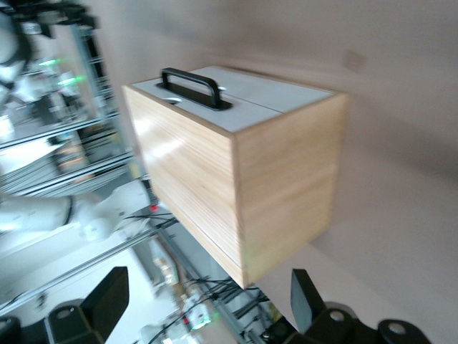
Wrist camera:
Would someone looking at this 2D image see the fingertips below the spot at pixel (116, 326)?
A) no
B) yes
A)
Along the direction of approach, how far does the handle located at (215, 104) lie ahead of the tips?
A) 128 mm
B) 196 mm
B)
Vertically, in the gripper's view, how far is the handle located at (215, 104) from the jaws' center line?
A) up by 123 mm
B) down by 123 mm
A)
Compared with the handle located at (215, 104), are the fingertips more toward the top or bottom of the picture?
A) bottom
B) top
A)
